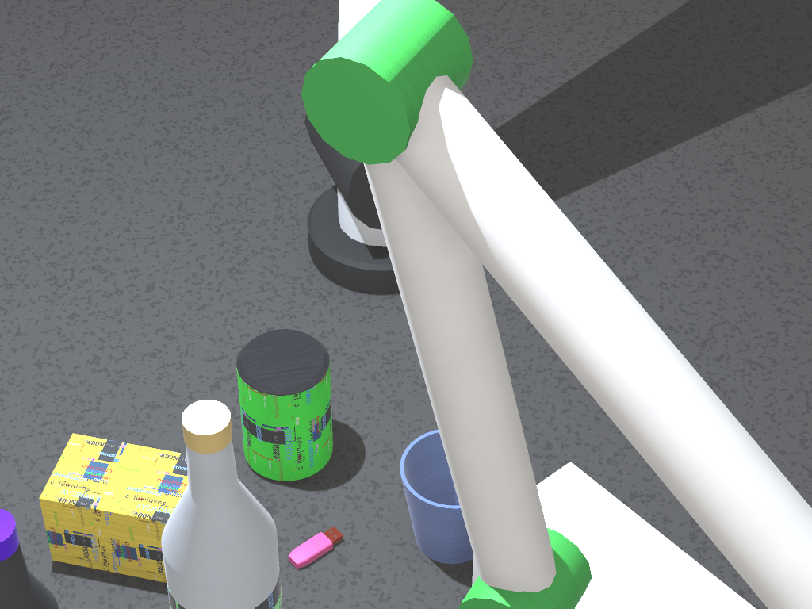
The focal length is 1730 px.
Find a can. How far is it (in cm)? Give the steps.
Pixel: (285, 404)
Edge pixels: (281, 329), (289, 480)
Apparent size = √((289 - 281)² + (480 - 329)²) = 151 px
Physical size ≈ 12.5 cm
Depth = focal length · physical size / apparent size = 1730 · 12.5 / 151 = 143.2 cm
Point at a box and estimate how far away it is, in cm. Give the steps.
Pixel: (112, 505)
Edge pixels: (98, 568), (123, 442)
Apparent size = √((123 - 98)² + (568 - 442)²) = 128 px
Physical size ≈ 10.0 cm
Depth = focal length · physical size / apparent size = 1730 · 10.0 / 128 = 135.2 cm
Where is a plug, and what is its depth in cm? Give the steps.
Pixel: (315, 547)
Edge pixels: (291, 562), (339, 532)
Apparent size = √((339 - 291)² + (562 - 532)²) = 57 px
Physical size ≈ 4.7 cm
Depth = focal length · physical size / apparent size = 1730 · 4.7 / 57 = 142.6 cm
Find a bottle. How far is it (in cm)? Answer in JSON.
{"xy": [218, 526], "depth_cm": 109.8}
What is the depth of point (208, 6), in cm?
193.8
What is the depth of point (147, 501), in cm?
130.6
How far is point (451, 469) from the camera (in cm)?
103.1
